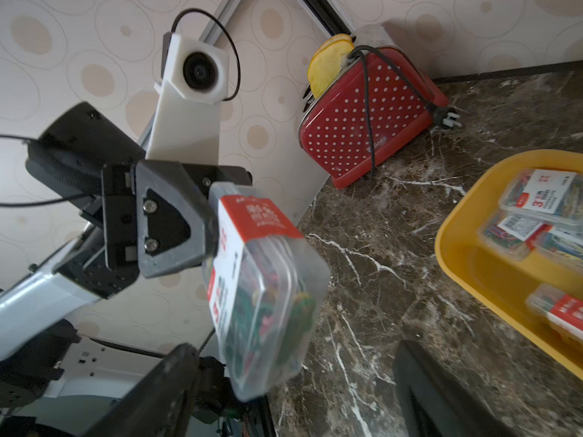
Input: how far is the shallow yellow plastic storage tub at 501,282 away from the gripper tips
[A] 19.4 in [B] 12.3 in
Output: [B] 12.3 in
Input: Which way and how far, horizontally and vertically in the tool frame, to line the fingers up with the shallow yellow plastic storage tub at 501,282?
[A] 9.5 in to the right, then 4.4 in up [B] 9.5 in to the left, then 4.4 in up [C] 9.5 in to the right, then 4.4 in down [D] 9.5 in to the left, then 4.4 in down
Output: [C] 9.5 in to the right, then 4.4 in down
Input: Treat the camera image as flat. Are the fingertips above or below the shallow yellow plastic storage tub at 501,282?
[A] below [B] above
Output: [A] below
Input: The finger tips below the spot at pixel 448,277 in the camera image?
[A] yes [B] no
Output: [A] yes
